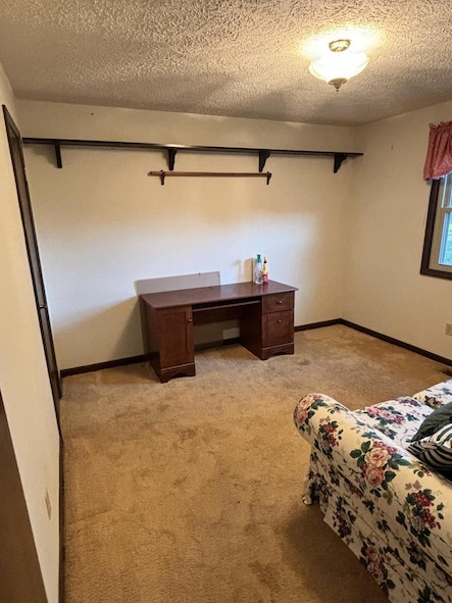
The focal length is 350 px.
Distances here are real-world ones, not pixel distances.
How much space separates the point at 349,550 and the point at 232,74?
2786mm

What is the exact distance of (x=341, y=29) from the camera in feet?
5.81

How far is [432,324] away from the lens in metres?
3.48

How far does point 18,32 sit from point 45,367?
1.75 m

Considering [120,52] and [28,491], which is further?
[120,52]

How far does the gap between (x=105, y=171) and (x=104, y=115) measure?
454 millimetres

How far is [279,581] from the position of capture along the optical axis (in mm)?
1464

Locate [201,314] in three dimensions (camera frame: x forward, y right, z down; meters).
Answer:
(3.70, -0.26, 0.14)

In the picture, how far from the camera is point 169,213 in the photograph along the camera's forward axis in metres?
3.42

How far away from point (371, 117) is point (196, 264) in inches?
93.1

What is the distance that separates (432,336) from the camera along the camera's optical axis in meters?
3.48

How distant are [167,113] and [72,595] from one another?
3.44 metres

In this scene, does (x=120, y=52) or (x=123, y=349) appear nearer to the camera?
(x=120, y=52)

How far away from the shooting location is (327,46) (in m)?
1.94

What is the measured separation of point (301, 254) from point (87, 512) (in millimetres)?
3292

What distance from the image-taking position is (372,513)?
1.35 m

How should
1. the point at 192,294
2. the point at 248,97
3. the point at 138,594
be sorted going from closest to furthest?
1. the point at 138,594
2. the point at 248,97
3. the point at 192,294

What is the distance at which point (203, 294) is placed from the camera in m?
3.41

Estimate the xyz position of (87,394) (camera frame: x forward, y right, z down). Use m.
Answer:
(2.97, -1.18, 0.79)

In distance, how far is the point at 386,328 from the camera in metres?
3.97

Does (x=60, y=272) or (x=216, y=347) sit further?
(x=216, y=347)

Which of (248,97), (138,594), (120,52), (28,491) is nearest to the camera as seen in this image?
(28,491)

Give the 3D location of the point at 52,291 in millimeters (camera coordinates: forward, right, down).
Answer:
(3119, -1541, -86)
